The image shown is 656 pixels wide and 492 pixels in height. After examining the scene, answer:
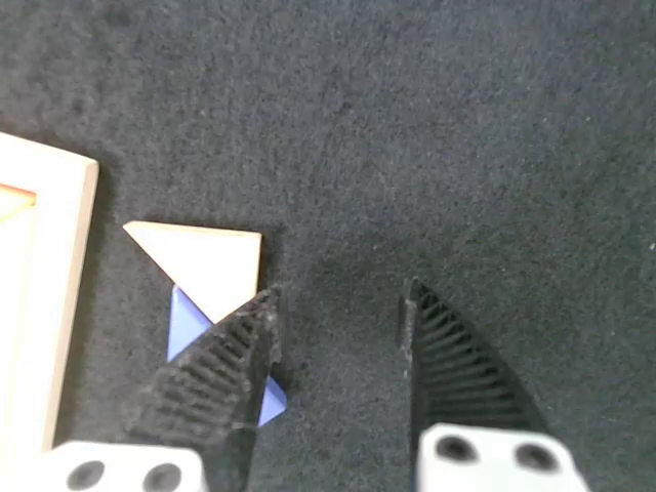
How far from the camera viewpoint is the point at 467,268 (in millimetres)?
135

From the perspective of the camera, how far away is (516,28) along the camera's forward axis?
0.390 feet

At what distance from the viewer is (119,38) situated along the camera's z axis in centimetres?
11.5

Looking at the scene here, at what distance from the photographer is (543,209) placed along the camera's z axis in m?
0.131

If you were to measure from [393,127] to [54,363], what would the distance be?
114mm

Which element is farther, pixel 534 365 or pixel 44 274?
pixel 534 365

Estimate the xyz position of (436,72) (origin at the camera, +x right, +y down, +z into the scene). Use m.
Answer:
(0.029, -0.043, 0.120)

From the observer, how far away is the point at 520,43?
0.120m

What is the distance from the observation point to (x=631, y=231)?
0.441 ft

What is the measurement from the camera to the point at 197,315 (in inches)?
5.13

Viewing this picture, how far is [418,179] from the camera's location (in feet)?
0.418

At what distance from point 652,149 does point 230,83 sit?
0.116 m

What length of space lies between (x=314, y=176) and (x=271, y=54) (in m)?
0.032

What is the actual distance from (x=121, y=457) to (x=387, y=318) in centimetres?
8.0

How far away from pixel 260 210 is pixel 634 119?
0.343ft

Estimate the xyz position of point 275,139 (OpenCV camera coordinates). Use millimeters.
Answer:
(-12, -26, 123)

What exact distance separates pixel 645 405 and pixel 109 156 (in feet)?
0.586

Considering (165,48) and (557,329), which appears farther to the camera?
(557,329)

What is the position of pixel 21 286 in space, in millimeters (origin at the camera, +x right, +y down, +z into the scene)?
(-80, 13, 125)

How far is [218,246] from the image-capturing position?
0.125m
